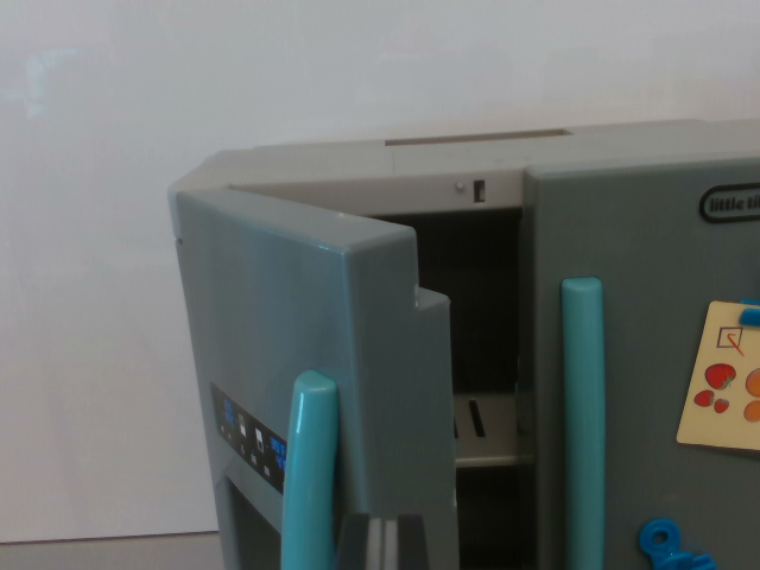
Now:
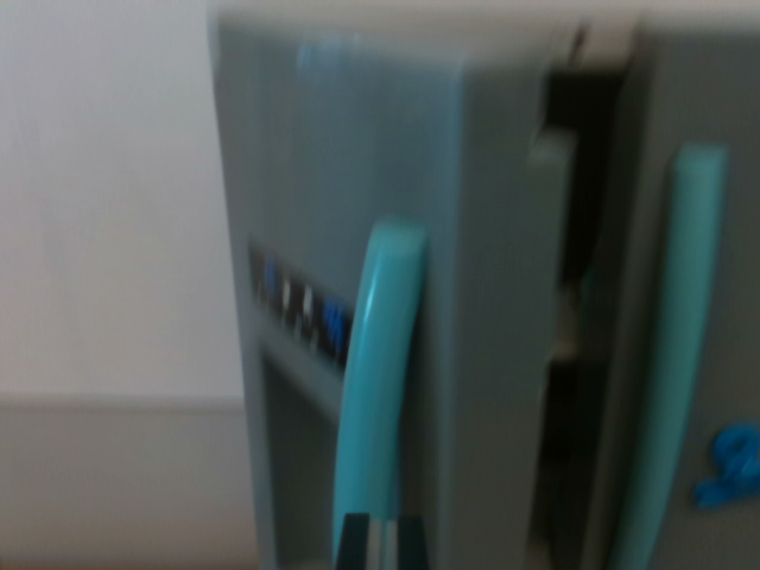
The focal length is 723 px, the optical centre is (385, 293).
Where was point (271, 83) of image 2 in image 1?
[215, 252]
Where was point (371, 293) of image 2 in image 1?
[296, 433]
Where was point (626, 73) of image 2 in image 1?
[520, 214]
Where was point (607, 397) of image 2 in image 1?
[545, 497]
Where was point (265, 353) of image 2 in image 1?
[230, 482]
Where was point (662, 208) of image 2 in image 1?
[561, 327]
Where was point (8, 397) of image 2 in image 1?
[8, 536]
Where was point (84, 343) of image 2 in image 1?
[77, 479]
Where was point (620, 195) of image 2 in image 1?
[529, 316]
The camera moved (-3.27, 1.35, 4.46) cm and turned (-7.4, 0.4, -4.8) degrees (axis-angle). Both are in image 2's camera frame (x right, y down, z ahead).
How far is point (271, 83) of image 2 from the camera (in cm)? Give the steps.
Same point in image 1: (215, 252)
Lens distortion: small
Without the rotation = (215, 252) rotated by (7.4, -0.4, 4.8) degrees = (215, 142)
Parallax in y = 142 - 83 = 59 px
Pixels from centre = 142 - 293 = -151 px
Depth = (focal length * move down - pixels from centre * move ahead) / parallax = (723 * 1.35 - (-151) * 4.46) / 59 = (976.05 - (-673.46)) / 59 = 1649.51 / 59 = 28.0 cm
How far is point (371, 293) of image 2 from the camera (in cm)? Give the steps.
Same point in image 1: (296, 433)
Lens distortion: small
Without the rotation = (296, 433) rotated by (7.4, -0.4, 4.8) degrees = (285, 330)
Parallax in x = 285 - 371 = -86 px
Pixels from centre = 285 - 385 = -100 px
Depth = (focal length * move right - pixels from centre * move ahead) / parallax = (723 * (-3.27) - (-100) * 4.46) / (-86) = (-2364.21 - (-446)) / (-86) = -1918.21 / (-86) = 22.3 cm
